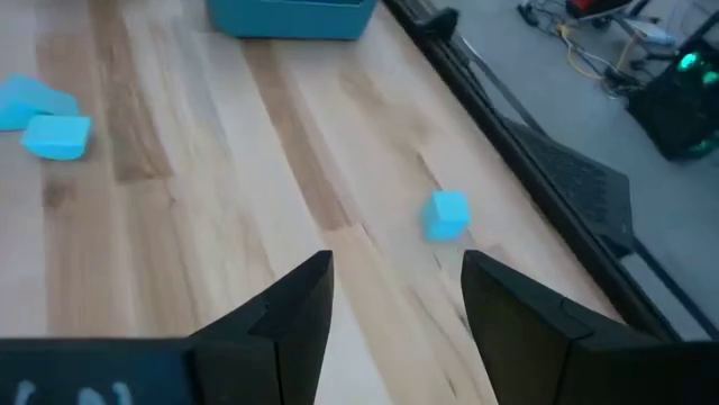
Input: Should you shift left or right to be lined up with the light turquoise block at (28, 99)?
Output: Left.
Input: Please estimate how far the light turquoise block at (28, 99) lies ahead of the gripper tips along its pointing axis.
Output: 18.8 cm.
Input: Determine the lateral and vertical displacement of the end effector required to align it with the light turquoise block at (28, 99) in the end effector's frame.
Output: Left by 26.5 cm and up by 3.5 cm.
